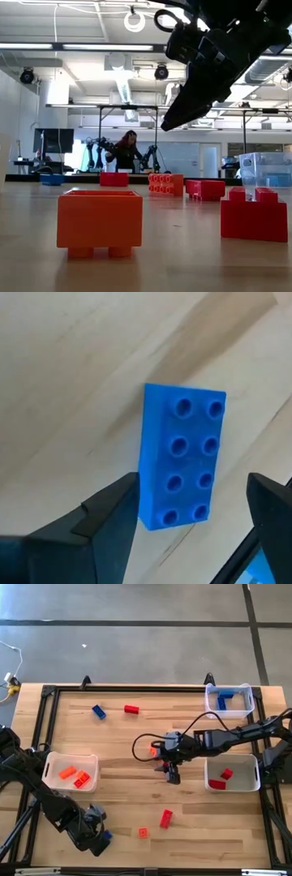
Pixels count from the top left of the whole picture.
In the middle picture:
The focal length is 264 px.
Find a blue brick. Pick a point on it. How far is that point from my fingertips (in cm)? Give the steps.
Where the fingertips would meet: at (198, 486), depth ≈ 11.0 cm
Blue brick: at (182, 457), depth ≈ 10.9 cm
Ahead = object depth - fingertip depth = 10.9 - 11.0 = -0.1 cm
Right of the fingertips ≈ -0.7 cm
Down from the fingertips ≈ -1.2 cm
Distance = √(ahead² + right² + down²) = √((-0.1)² + (-0.7)² + (-1.2)²) = 1.4 cm
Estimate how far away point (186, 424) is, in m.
0.106
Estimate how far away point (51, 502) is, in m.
0.108
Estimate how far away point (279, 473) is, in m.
0.171
